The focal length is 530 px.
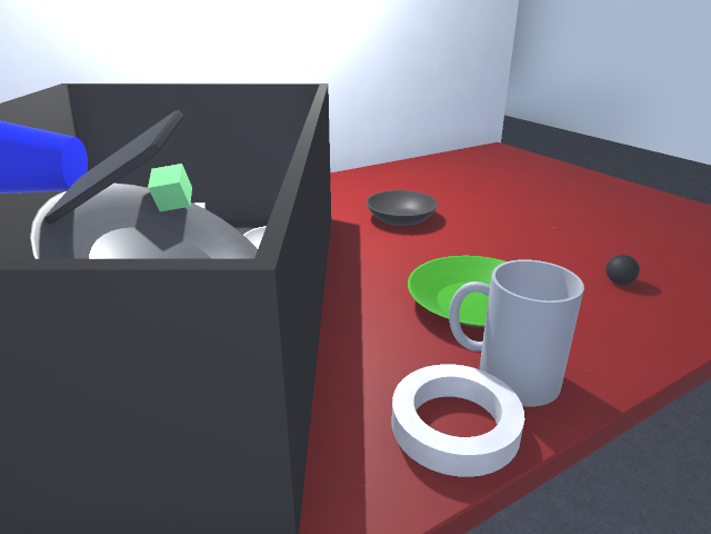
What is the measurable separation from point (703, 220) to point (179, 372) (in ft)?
3.014

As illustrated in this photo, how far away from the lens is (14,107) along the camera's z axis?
0.668m

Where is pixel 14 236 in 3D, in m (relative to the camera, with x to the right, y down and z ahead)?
(-0.428, -0.038, 0.668)

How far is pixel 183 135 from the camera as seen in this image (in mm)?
823

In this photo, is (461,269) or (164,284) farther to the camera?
(461,269)

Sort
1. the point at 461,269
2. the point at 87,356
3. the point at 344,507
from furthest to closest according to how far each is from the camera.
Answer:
the point at 461,269
the point at 344,507
the point at 87,356

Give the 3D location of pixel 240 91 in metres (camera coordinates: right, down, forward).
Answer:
(-0.172, -0.261, 0.793)

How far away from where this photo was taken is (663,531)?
137.3 cm

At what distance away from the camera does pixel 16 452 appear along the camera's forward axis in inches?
12.82

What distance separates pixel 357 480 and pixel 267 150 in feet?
1.836

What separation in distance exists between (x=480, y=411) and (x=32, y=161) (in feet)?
1.655

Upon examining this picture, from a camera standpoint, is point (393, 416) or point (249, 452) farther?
point (393, 416)

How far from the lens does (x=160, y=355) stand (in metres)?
0.292

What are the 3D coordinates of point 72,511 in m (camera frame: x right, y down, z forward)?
(-0.187, 0.161, 0.350)

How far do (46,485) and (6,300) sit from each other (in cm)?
13.9

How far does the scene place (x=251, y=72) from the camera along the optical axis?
957 mm

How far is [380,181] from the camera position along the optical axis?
3.527ft

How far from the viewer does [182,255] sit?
0.615 m

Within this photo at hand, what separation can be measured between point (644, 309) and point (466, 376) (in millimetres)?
294

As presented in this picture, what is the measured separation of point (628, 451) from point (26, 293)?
5.758ft

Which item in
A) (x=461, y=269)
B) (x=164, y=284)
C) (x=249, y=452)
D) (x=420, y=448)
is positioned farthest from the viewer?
(x=461, y=269)

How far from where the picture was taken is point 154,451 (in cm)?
32.5
